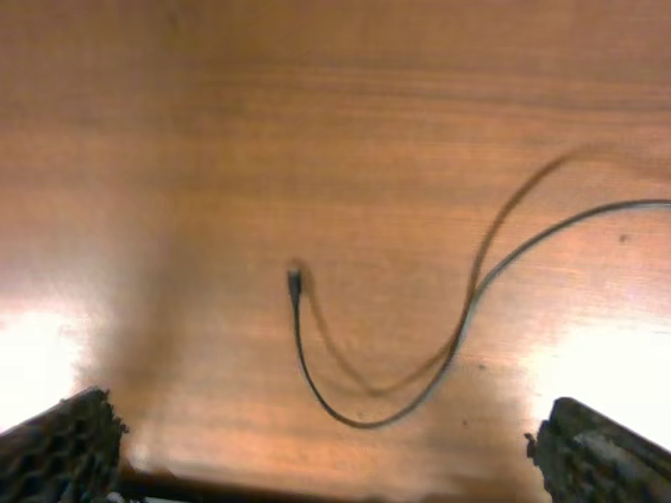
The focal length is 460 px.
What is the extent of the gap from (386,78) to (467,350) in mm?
214

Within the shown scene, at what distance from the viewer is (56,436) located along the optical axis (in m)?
0.074

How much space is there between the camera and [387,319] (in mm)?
358

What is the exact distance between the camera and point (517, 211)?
13.01 inches

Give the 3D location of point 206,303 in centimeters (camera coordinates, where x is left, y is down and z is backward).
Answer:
(10.9, 4.4, -38.1)

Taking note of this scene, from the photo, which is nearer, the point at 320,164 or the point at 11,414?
the point at 320,164

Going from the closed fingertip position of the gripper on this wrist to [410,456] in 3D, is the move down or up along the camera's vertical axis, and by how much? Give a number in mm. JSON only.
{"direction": "down", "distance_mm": 134}

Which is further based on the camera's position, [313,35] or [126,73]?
[126,73]

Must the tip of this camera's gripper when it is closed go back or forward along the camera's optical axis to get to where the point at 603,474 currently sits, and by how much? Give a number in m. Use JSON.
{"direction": "back", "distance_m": 0.019}

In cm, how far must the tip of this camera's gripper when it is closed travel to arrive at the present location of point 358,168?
26.9

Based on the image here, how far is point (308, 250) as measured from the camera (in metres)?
0.360

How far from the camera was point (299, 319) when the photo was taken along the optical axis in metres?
0.370

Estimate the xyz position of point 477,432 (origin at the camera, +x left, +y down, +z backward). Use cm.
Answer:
(-11.3, 14.4, -35.9)

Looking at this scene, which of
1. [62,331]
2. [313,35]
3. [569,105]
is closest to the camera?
[569,105]

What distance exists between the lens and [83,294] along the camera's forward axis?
39.9 centimetres

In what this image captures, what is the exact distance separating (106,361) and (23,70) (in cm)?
26.0

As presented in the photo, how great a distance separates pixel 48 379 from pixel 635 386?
0.498 metres

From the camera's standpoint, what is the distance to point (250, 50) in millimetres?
345

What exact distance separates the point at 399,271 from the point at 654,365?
0.198 metres

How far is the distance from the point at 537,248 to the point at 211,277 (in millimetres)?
256

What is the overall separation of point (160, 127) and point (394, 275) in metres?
0.223

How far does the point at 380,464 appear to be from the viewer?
0.377 meters

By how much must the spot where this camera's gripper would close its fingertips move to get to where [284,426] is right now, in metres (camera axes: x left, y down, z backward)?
(0.043, 0.115, -0.291)

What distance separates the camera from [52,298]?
0.406 metres

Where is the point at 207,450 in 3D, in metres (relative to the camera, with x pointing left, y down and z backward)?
(0.114, 0.177, -0.402)

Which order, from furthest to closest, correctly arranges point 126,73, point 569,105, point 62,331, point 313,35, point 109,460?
point 62,331 > point 126,73 > point 313,35 > point 569,105 > point 109,460

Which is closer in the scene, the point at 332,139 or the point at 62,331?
the point at 332,139
